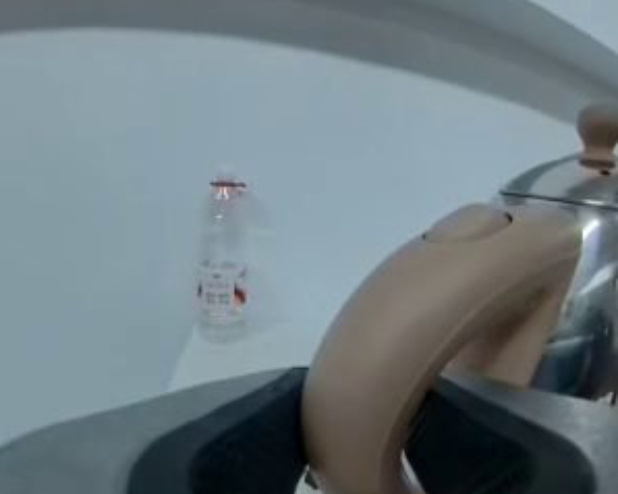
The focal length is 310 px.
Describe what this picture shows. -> A gripper's dark jaws are around the curved beige handle of a shiny metal kettle, with a clear plastic bottle standing against a plain pale background.
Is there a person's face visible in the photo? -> No, there isn't.
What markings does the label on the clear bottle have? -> The label has a pale panel with small dark lettering and patches of red beside it.
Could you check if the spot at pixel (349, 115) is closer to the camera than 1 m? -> yes
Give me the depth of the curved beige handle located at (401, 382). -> 0.086 m
